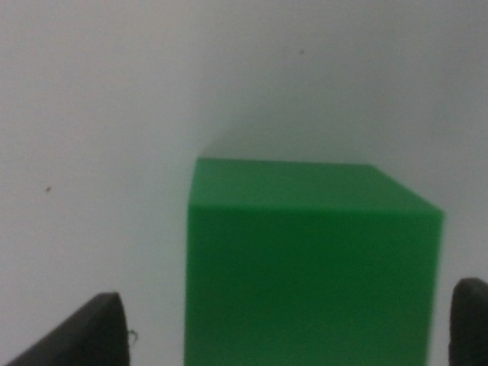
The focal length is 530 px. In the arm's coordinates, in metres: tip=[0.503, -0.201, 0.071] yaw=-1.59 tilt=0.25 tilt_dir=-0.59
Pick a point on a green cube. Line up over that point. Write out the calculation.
Green cube: at (311, 280)
Going straight down, the gripper lands at: (298, 322)
Gap right in the picture ~ 0.001 m
Gap up in the picture ~ 0.014 m
Picture right, in the arm's axes = (cos(yaw), sin(yaw)) = (cos(-1.59), sin(-1.59)) = (-0.019, -1.000)
Picture up, in the arm's axes = (-sin(yaw), cos(yaw)) = (1.000, -0.019)
Move = gap right * picture right + gap up * picture up = 0.001 * (-0.019, -1.000) + 0.014 * (1.000, -0.019) = (0.014, -0.001) m
New position = tip + move = (0.503, -0.201) + (0.014, -0.001) = (0.517, -0.202) m
Length of the move = sqrt(0.014**2 + (-0.001)**2) = 0.014 m
Already lined up (within 0.02 m)? 0.014 < 0.02, so yes
